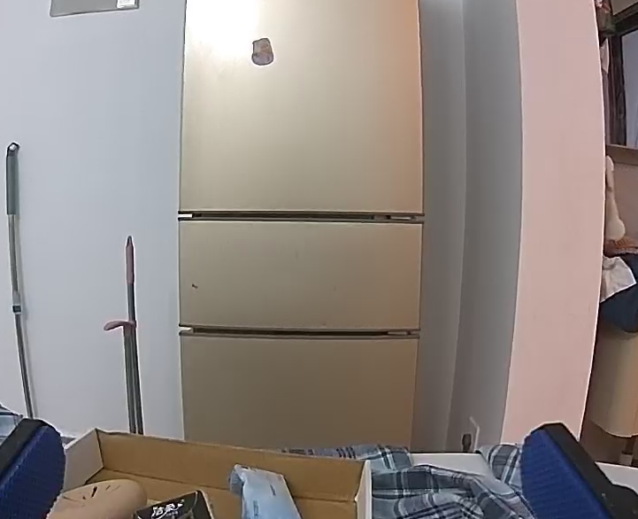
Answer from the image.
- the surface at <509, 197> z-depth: 1.3 meters
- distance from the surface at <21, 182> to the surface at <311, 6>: 1.1 meters
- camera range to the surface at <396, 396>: 1.2 meters
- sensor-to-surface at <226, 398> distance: 1.2 meters
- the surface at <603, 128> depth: 1.2 meters
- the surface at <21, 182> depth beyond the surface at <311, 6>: 0.5 meters
